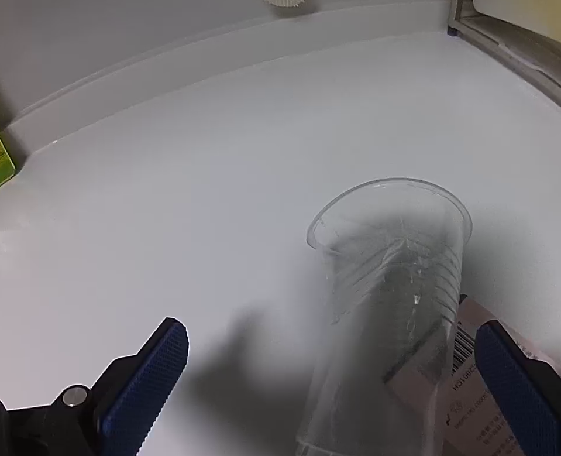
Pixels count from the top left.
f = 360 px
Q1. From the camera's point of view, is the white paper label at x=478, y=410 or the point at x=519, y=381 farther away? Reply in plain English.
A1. Seen from the camera, of the point at x=519, y=381 and the white paper label at x=478, y=410 the further one is the white paper label at x=478, y=410.

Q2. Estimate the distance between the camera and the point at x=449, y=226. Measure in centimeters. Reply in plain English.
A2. The range from the camera to the point at x=449, y=226 is 18 centimetres.

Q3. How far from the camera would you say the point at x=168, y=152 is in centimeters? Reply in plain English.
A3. Relative to the camera, the point at x=168, y=152 sits at a depth of 25 centimetres.

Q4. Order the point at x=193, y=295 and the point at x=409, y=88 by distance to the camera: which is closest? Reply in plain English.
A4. Of the point at x=193, y=295 and the point at x=409, y=88, the one in front from the camera's view is the point at x=193, y=295.

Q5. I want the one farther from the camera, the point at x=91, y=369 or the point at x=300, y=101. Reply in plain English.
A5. When the point at x=91, y=369 and the point at x=300, y=101 are compared by camera distance, the farther is the point at x=300, y=101.

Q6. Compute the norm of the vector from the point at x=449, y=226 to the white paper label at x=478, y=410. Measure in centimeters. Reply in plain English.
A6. The point at x=449, y=226 and the white paper label at x=478, y=410 are 10 centimetres apart.

